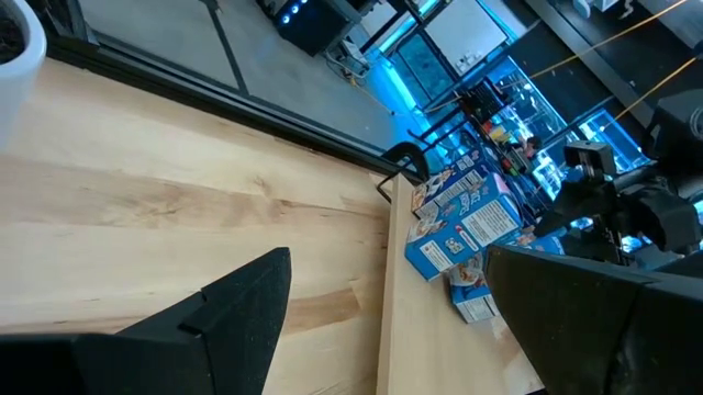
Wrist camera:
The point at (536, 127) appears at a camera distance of 3828 mm.
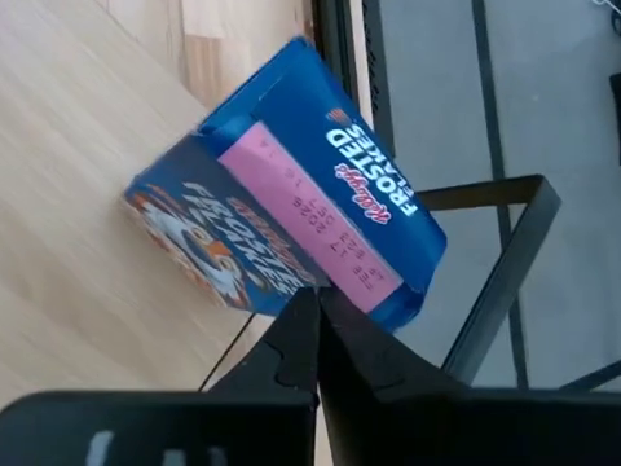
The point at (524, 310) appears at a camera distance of 1819 mm.
